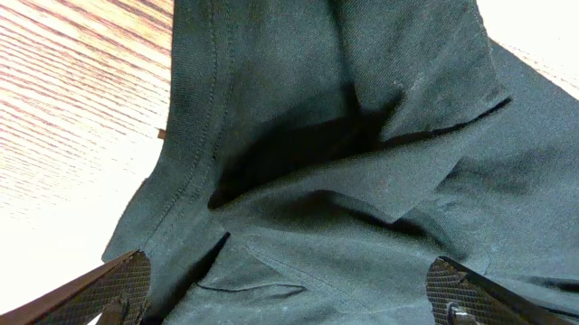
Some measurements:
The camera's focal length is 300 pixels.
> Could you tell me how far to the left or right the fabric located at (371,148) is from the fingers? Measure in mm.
right by 41 mm
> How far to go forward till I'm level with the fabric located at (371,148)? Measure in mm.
66 mm
